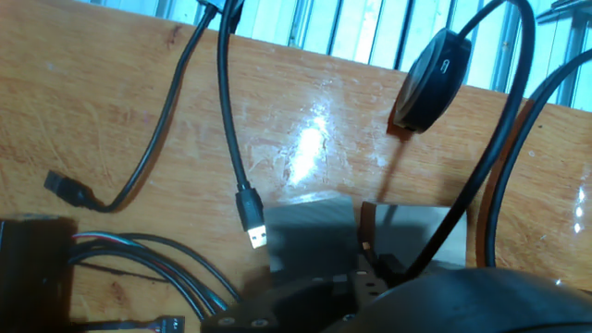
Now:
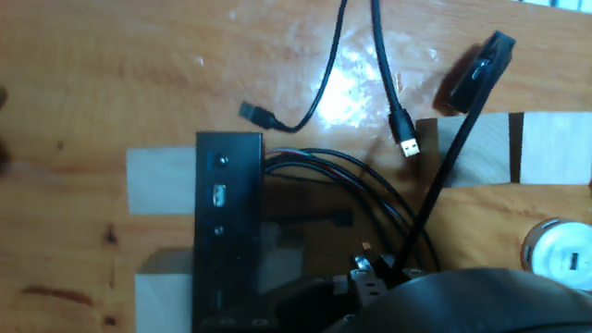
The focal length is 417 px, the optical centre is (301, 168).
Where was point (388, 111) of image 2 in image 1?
[236, 189]
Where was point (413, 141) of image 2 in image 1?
[263, 228]
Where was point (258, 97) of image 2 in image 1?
[74, 166]
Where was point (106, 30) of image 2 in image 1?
out of view
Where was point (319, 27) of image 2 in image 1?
[155, 86]
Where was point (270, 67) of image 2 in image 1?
[91, 130]
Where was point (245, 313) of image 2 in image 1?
on the gripper
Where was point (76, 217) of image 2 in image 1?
out of view
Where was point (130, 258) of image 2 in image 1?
out of view
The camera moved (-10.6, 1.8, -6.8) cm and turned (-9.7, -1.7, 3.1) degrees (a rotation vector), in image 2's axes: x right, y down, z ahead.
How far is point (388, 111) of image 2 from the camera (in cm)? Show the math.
Same point in image 1: (236, 189)
Lens distortion: small
Corrected for the turn = (236, 189) rotated by (9.7, 1.7, -3.1) degrees = (248, 121)
Disparity in x = 248 - 388 = -140 px
Pixels from centre = 248 - 301 = -53 px
Depth = (focal length × move right - pixels from centre × move ahead) / disparity = (417 × (-10.6) - (-53) × (-6.8)) / (-140) = (-4420.2 - 360.4) / (-140) = -4780.6 / (-140) = 34.1 cm
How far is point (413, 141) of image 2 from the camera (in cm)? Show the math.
Same point in image 1: (263, 228)
Lens distortion: small
Corrected for the turn = (263, 228) rotated by (9.7, 1.7, -3.1) degrees = (277, 159)
Disparity in x = 277 - 413 = -136 px
Pixels from centre = 277 - 301 = -24 px
Depth = (focal length × move right - pixels from centre × move ahead) / disparity = (417 × (-10.6) - (-24) × (-6.8)) / (-136) = (-4420.2 - 163.2) / (-136) = -4583.4 / (-136) = 33.7 cm
